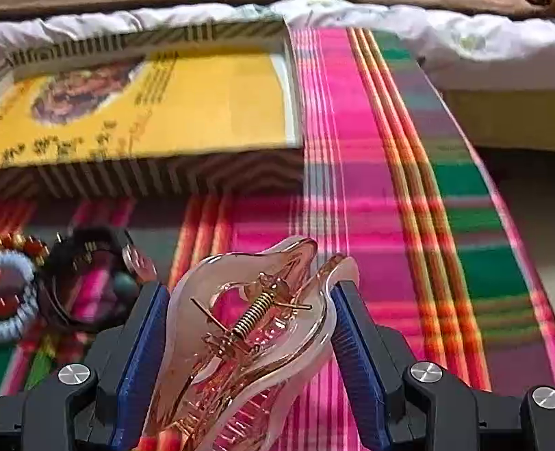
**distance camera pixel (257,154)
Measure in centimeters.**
Approx. 23.9 cm

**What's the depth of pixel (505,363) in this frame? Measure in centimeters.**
Approx. 17.4 cm

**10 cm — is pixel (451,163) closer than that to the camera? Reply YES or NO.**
NO

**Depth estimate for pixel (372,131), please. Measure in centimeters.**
Approx. 30.7 cm

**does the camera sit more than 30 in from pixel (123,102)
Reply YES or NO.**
NO

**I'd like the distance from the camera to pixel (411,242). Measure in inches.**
Approx. 9.1 in

